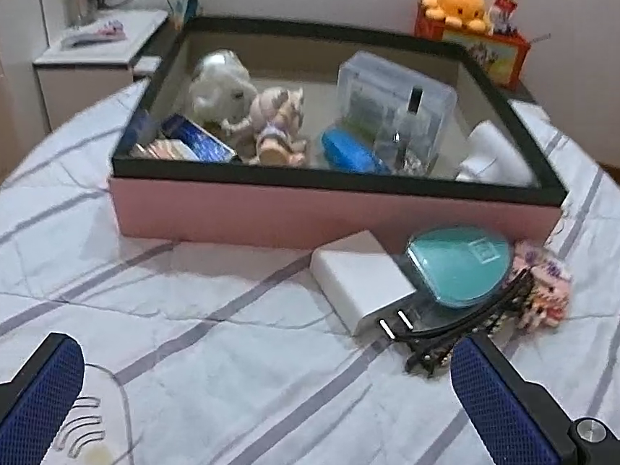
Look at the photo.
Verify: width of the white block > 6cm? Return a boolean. false
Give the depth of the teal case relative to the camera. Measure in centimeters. 23.1cm
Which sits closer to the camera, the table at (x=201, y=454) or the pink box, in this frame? the table
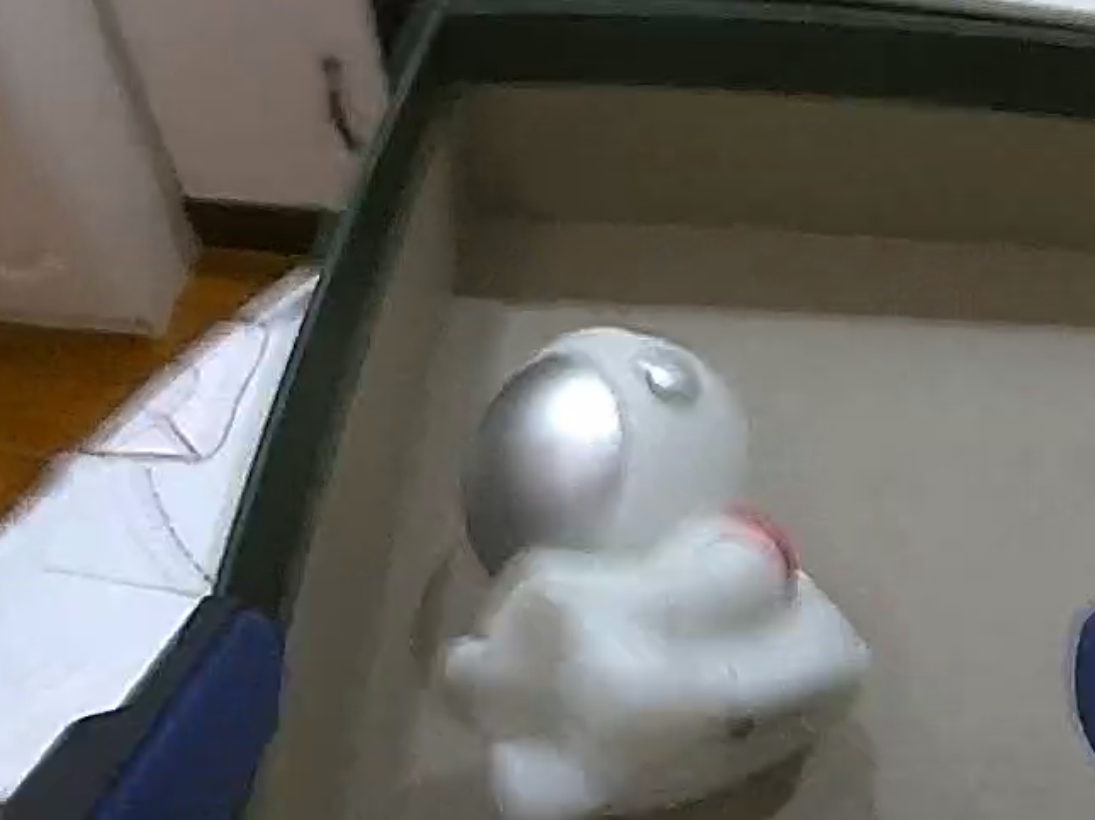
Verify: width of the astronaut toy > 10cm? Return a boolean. false
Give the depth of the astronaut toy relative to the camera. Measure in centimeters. 11.9cm
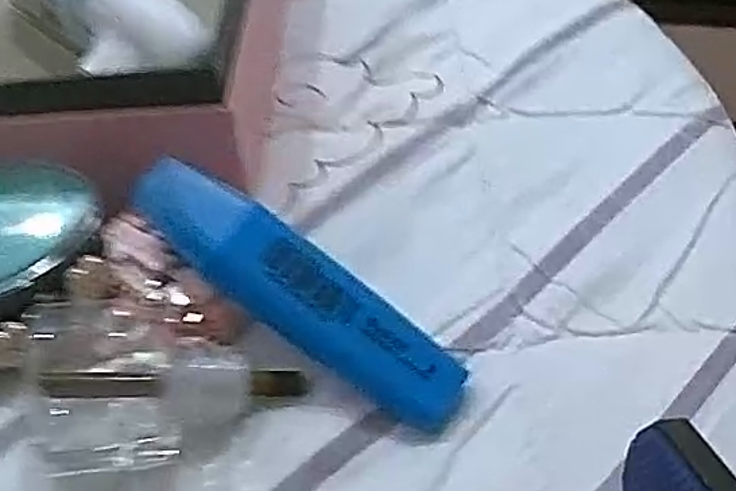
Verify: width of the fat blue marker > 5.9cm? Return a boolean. false
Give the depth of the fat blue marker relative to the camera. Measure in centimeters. 21.5cm
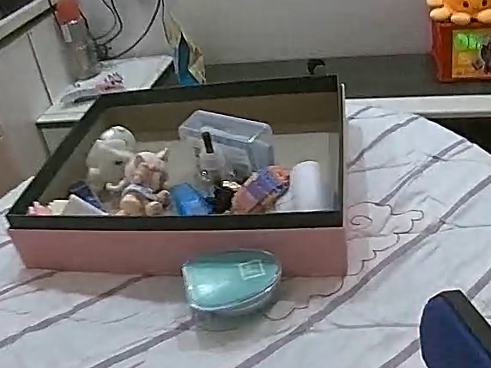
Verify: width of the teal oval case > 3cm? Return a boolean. true
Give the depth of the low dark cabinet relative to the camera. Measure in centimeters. 116.0cm
